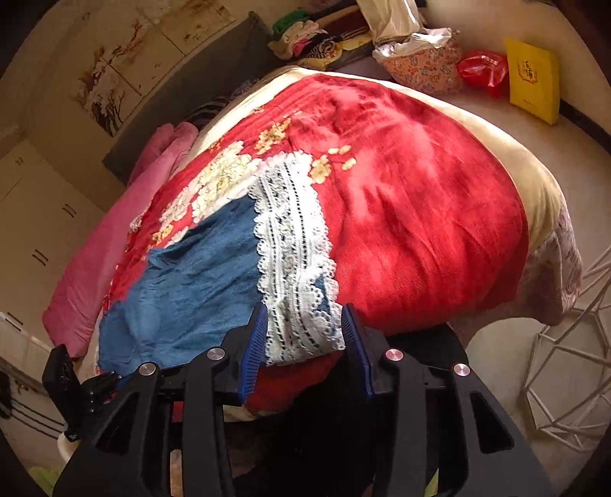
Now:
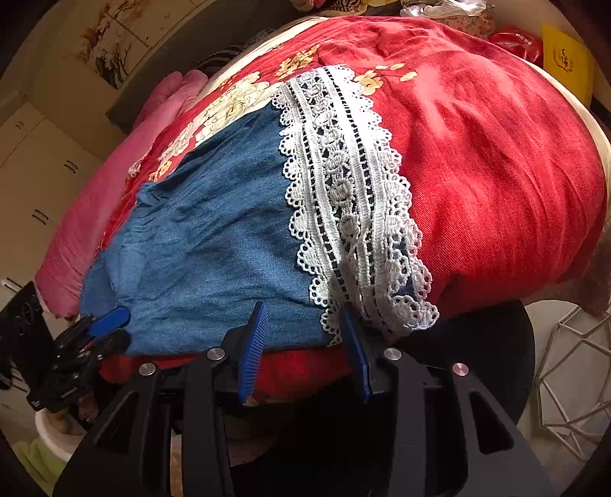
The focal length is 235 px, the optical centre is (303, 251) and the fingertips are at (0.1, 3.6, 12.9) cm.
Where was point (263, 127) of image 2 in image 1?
[243, 212]
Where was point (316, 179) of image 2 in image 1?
[276, 256]
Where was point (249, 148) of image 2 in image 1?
[234, 229]
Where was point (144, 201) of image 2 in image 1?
[154, 264]
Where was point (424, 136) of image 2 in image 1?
[348, 224]
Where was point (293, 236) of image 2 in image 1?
[260, 291]
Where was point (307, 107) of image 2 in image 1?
[273, 199]
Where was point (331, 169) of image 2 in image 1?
[285, 249]
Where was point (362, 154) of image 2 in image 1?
[304, 238]
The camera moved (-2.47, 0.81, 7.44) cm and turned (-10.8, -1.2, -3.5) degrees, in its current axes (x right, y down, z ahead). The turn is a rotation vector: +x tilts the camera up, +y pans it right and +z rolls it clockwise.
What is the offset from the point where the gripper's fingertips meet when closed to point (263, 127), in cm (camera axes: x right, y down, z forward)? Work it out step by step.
In image 1: (243, 212)
Lens distortion: too large to triangulate
Depth ≈ 17.2 cm
Right of the camera ≈ -3.3 cm
Down from the camera ≈ -10.3 cm
Offset = (right, down, depth) - fingertips = (-3.3, -10.3, 17.2) - (0.1, 3.6, 12.9) = (-3.4, -13.9, 4.3) cm
Between the fingers? no
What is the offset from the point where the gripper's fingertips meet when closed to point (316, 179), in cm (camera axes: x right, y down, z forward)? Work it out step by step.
In image 1: (276, 256)
Lens distortion: small
Corrected for the turn = (276, 256) rotated by (10.8, 1.2, 3.5) degrees = (282, 210)
Parallax in x = 282 - 316 = -34 px
Pixels from centre = 282 - 303 = -21 px
Depth = (focal length × move right - pixels from centre × move ahead) / parallax = (235 × (-2.47) - (-21) × 7.44) / (-34) = (-580.45 - (-156.24)) / (-34) = -424.21 / (-34) = 12.5 cm
Right of the camera = (x - centre x) × depth / focal length = (316 - 303) × 12.5 / 235 = 0.7 cm
Down from the camera = (y - centre y) × depth / focal length = (179 - 251) × 12.5 / 235 = -3.8 cm
Offset = (right, down, depth) - fingertips = (0.7, -3.8, 12.5) - (0.1, 3.6, 12.9) = (0.6, -7.4, -0.4) cm
Between the fingers? no
